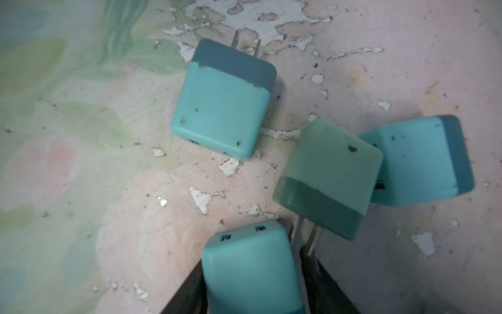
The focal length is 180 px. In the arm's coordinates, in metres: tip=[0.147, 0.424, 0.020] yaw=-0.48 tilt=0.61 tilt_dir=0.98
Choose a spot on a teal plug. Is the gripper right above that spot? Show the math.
Teal plug: pixel (252, 280)
Going straight down, the gripper lands at: (254, 263)
Gap right in the picture ≈ -0.002 m
Gap up in the picture ≈ 0.000 m
Picture right, in the arm's axes = (cos(yaw), sin(yaw)) = (cos(-0.48), sin(-0.48)) = (0.887, -0.462)
Picture up, in the arm's axes = (-sin(yaw), cos(yaw)) = (0.462, 0.887)
Move = gap right * picture right + gap up * picture up = -0.002 * (0.887, -0.462) + 0.000 * (0.462, 0.887) = (-0.002, 0.001) m
Target = tip + move = (0.147, 0.424) + (-0.002, 0.001) = (0.145, 0.425) m
Length of the move = sqrt((-0.002)^2 + 0.001^2) = 0.002 m
Lined up (within 0.02 m)? 0.002 < 0.02, so yes
